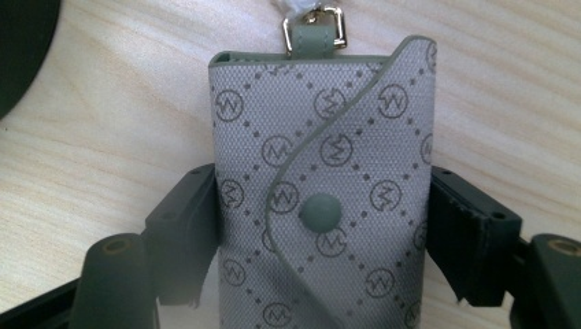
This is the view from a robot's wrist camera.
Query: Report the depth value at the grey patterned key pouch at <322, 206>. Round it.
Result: 3 in from the camera.
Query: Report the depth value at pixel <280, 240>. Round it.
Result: 3 in from the camera.
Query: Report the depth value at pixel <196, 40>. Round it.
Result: 4 in from the camera.
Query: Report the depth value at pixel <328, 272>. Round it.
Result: 3 in from the camera.
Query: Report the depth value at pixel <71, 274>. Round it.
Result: 4 in from the camera.
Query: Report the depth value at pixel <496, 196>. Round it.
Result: 4 in from the camera.
